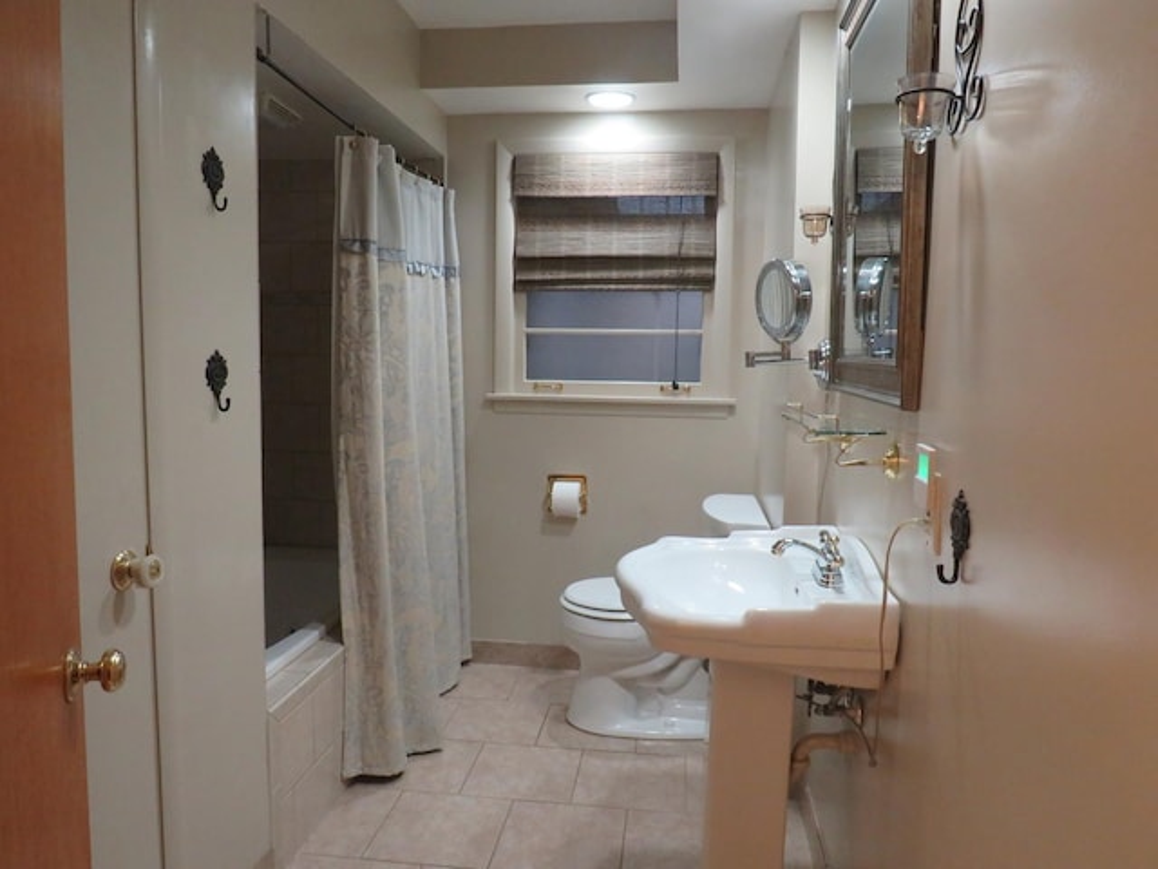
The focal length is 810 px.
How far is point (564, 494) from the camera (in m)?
3.414
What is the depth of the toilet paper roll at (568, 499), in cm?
333.0
